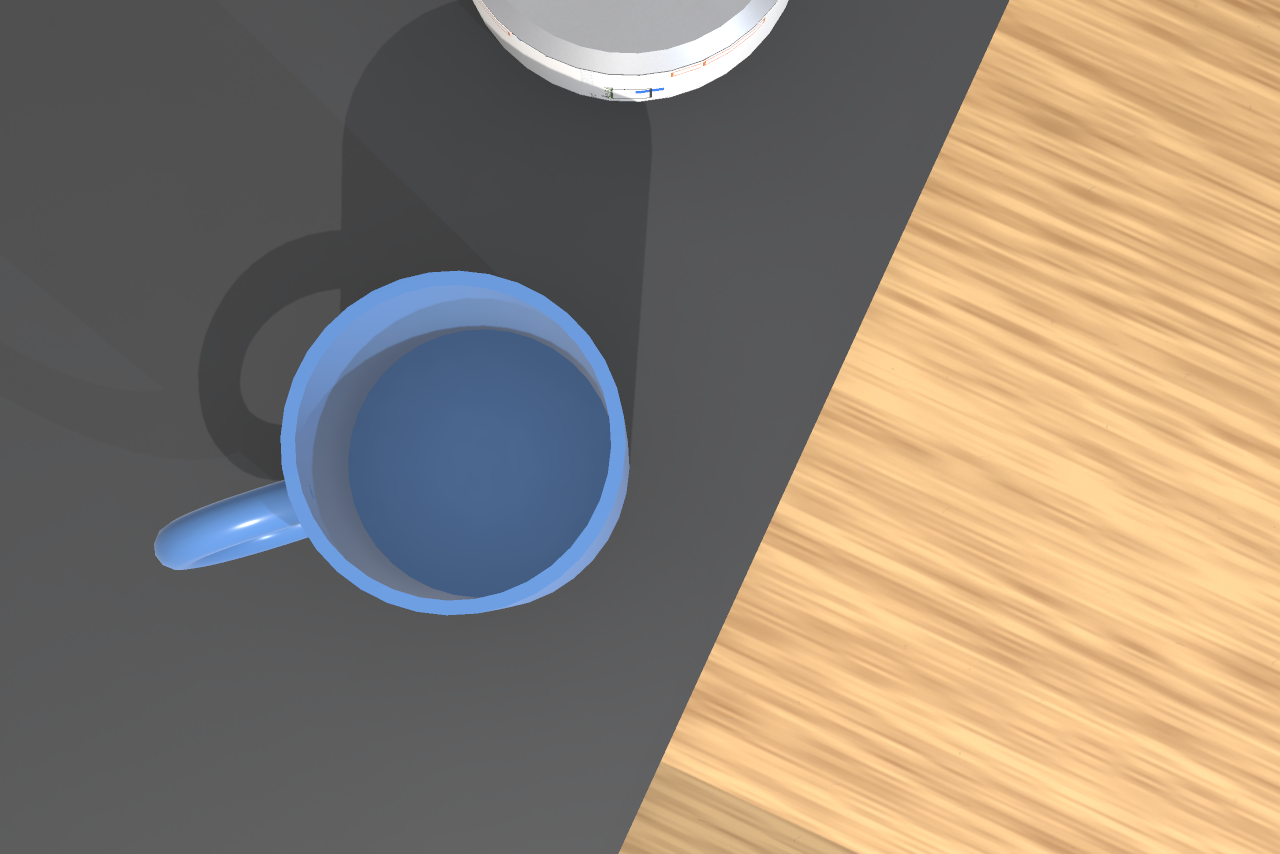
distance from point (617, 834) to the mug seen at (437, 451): 10.2 cm
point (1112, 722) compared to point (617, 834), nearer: Point (617, 834)
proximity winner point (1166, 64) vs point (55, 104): Point (55, 104)
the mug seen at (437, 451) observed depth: 49.6 cm
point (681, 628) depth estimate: 49.6 cm
